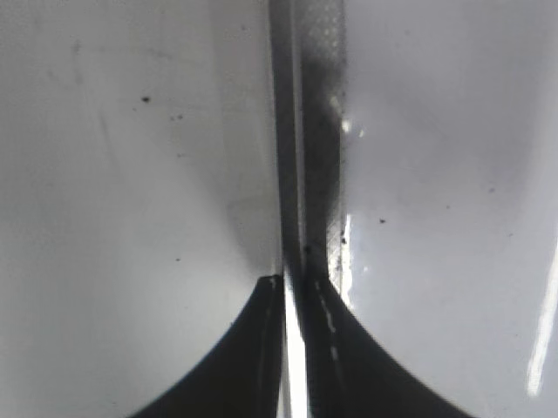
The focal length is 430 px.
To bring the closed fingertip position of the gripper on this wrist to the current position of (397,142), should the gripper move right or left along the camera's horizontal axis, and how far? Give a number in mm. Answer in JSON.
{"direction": "right", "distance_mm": 27}

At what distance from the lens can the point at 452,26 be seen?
97 millimetres

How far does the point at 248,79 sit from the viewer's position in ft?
0.329

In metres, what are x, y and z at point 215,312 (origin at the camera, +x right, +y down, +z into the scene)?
(-0.019, 0.035, 0.126)

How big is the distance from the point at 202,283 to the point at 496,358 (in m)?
0.096

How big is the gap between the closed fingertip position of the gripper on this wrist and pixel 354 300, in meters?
0.021

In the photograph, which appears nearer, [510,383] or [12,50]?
[12,50]

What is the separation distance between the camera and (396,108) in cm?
10.4

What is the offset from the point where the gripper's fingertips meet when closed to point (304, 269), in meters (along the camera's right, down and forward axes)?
(0.004, -0.014, 0.000)

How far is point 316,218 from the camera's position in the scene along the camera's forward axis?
4.50 inches

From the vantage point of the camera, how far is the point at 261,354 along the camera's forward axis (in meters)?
0.079

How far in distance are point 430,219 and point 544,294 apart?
46mm

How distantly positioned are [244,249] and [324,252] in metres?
0.022

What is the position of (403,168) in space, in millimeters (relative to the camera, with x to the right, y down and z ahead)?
(32, -7, 110)

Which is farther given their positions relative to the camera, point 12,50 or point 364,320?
point 364,320

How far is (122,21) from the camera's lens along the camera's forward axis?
0.093 metres

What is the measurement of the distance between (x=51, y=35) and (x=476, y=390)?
158 mm

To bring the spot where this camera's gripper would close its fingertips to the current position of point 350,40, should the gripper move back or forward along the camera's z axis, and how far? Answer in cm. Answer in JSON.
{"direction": "back", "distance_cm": 2.3}

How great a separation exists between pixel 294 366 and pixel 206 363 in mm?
65

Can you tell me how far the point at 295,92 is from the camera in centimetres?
10.2

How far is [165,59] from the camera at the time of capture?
9.8 cm

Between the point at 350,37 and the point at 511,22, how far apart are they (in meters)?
0.037

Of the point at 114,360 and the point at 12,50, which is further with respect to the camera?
the point at 114,360

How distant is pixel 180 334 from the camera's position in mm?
127

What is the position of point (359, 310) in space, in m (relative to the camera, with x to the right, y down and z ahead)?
(0.024, 0.034, 0.127)
